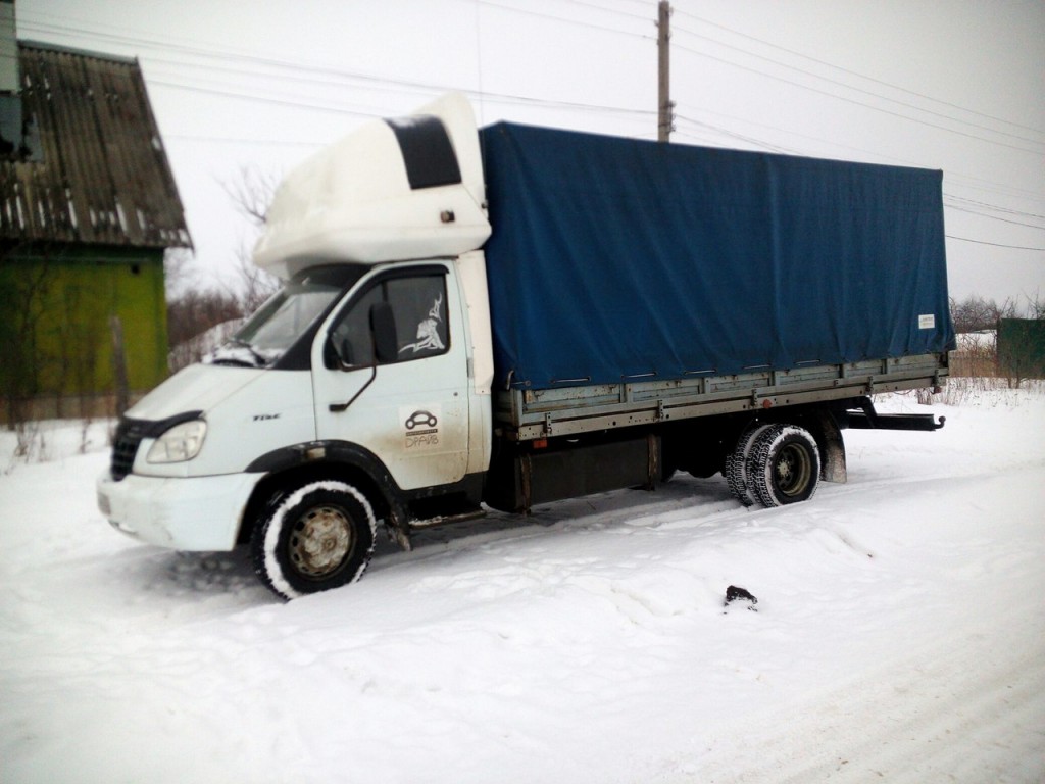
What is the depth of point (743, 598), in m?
5.039
